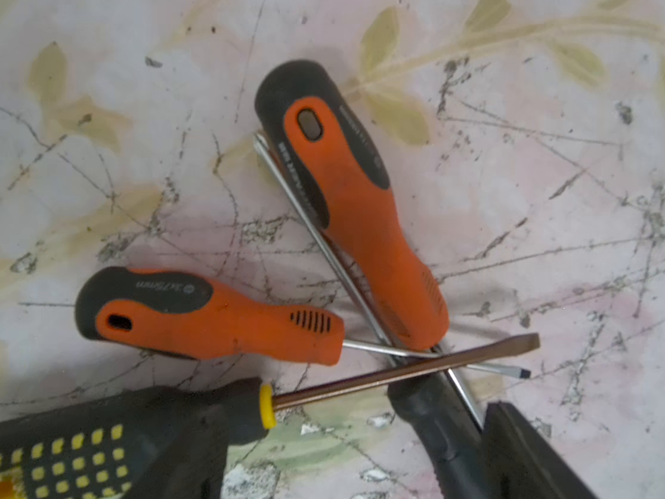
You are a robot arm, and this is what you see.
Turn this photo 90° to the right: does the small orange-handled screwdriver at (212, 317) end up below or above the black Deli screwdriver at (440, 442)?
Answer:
above
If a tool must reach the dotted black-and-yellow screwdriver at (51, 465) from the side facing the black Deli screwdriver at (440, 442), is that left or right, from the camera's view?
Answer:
right
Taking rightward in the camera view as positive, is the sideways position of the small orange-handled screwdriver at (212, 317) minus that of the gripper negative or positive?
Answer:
negative
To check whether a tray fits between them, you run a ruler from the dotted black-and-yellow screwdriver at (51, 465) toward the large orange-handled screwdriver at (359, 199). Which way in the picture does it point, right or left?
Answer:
right
